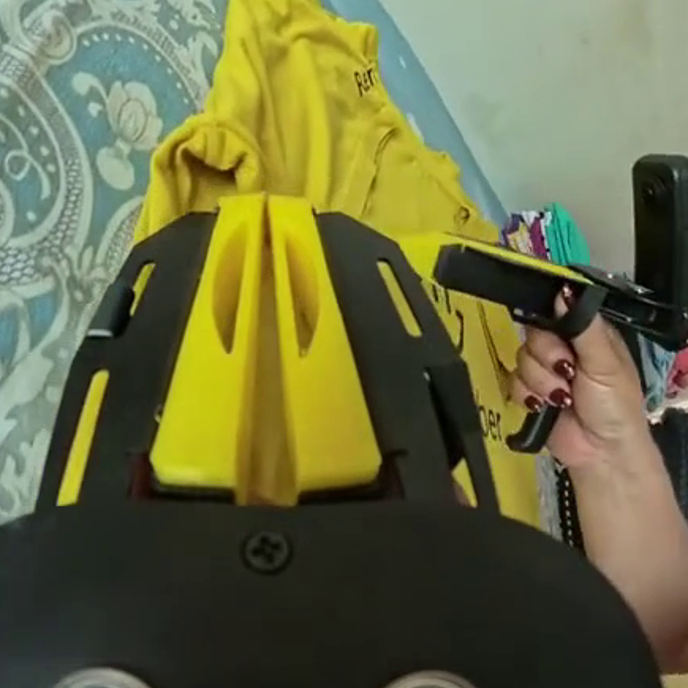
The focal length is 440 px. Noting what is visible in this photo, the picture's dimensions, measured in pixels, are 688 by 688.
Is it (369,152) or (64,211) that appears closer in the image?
(64,211)

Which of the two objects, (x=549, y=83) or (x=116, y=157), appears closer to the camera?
(x=116, y=157)

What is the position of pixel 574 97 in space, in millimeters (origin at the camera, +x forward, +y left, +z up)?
(1305, -860, 795)

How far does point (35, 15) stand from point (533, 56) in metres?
1.46

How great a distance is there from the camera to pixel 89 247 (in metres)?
0.21

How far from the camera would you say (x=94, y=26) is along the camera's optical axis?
21.4cm

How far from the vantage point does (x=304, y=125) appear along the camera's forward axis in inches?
15.79

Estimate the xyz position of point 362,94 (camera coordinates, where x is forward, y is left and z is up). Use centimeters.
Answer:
(57.6, -3.8, 35.8)

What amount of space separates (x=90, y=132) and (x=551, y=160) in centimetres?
178.1

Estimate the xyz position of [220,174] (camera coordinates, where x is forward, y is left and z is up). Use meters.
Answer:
(0.272, 0.082, 0.111)

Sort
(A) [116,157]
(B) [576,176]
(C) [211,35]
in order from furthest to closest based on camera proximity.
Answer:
(B) [576,176] > (C) [211,35] > (A) [116,157]

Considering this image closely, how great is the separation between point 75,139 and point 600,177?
6.647ft

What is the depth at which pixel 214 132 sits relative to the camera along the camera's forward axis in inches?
9.76

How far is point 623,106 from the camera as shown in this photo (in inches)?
52.69

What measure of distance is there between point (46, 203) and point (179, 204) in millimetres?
80

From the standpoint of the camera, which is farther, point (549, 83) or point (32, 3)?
point (549, 83)

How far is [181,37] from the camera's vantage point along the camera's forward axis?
29.5 centimetres

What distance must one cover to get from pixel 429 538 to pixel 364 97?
64.6 centimetres

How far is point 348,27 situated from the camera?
56.5cm

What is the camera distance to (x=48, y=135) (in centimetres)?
18.5

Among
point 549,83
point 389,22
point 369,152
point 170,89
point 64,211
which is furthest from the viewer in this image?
point 549,83

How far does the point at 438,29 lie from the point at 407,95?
0.45 meters

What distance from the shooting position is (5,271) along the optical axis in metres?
0.16
